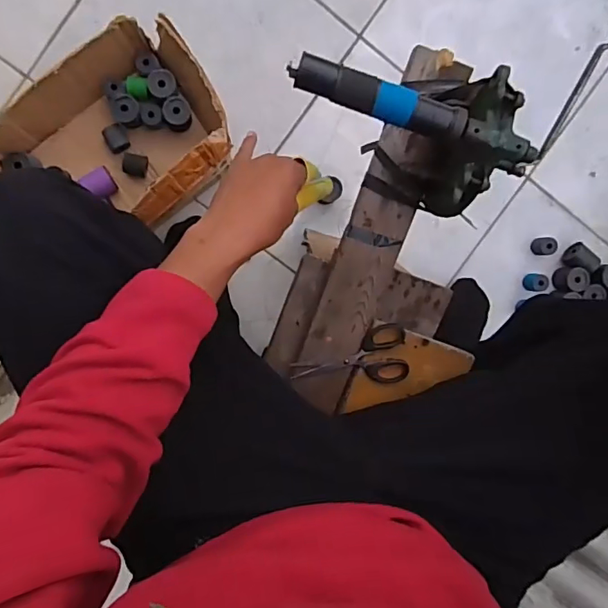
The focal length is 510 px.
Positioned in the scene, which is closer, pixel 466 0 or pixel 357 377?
pixel 357 377

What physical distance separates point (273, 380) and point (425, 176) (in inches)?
10.71

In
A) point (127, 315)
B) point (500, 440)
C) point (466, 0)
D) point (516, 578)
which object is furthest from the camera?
point (466, 0)

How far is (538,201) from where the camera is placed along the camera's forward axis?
958mm

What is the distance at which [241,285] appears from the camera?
2.972 ft

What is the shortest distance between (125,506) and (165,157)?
25.31 inches

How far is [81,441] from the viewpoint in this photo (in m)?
0.361

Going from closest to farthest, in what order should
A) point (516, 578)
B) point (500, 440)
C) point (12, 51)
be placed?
point (516, 578) → point (500, 440) → point (12, 51)

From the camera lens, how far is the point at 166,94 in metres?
0.822

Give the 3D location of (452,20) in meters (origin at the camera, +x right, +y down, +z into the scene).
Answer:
(0.266, -0.508, 0.923)

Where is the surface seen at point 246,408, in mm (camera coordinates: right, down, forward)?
(-61, 112, 540)

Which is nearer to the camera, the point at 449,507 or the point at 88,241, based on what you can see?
the point at 88,241

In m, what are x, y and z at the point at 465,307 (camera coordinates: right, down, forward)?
(0.297, 0.007, 0.942)

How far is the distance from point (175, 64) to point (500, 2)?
599mm

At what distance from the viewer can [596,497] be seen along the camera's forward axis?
1.759ft

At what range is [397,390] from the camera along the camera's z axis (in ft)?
2.094

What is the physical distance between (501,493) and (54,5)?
39.06 inches

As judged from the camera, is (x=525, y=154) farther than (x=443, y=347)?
No

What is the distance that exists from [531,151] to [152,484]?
47.7cm

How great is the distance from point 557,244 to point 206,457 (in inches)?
30.35

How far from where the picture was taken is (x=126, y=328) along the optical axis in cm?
40.7

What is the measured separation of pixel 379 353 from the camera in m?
0.621

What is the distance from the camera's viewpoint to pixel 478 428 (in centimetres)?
63.9
